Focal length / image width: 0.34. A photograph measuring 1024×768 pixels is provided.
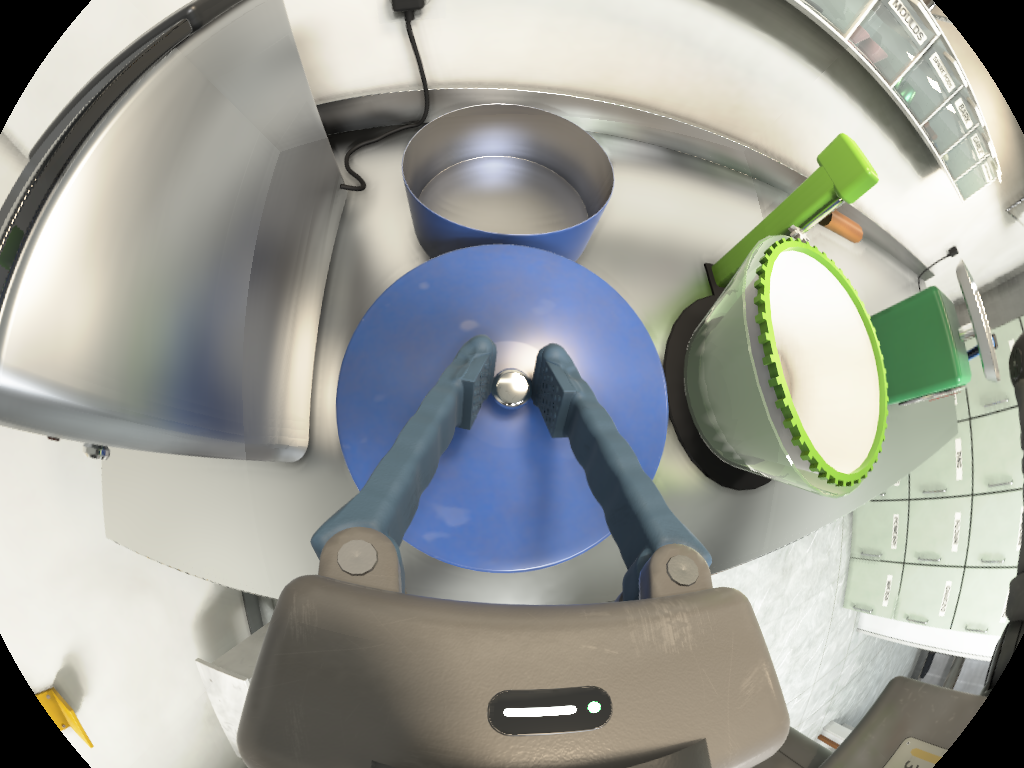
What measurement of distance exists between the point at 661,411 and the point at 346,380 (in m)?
0.187

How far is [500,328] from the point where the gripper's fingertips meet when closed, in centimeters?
3.1

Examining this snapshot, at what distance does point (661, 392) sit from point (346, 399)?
186 millimetres

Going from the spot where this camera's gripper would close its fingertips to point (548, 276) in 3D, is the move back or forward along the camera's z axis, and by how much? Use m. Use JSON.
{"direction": "forward", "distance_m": 0.031}

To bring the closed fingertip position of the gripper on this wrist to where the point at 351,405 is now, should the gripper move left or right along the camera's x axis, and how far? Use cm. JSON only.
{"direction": "left", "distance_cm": 9.0}

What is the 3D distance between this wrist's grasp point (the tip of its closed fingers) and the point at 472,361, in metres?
0.033

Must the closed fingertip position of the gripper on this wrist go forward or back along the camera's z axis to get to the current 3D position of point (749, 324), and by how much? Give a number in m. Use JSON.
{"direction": "forward", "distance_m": 0.036}

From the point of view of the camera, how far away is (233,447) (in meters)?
0.163

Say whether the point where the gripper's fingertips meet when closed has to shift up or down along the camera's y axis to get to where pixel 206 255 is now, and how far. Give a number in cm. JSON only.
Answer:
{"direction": "up", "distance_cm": 6.2}

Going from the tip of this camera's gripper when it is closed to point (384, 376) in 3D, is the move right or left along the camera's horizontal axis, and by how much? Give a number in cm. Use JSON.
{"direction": "left", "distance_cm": 7.2}

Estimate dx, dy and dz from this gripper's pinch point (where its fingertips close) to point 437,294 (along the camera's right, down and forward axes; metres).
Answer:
(-0.045, -0.045, 0.020)

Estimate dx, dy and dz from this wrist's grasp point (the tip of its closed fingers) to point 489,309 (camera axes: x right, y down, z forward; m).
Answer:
(-0.014, -0.035, 0.020)

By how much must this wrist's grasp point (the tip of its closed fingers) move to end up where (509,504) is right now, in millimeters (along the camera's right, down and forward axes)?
(-2, 72, -3)

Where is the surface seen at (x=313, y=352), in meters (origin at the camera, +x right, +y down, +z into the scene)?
(-0.184, -0.029, 0.282)

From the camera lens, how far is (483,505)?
17.2 cm

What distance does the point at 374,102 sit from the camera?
0.322 m

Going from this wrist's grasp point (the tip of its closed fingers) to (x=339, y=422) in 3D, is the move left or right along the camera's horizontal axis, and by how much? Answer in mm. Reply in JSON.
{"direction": "left", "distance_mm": 97}

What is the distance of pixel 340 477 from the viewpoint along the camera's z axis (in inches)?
10.55

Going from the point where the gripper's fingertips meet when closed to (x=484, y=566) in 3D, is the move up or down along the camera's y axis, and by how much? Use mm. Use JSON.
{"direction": "down", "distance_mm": 106}

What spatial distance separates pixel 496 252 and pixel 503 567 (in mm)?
187
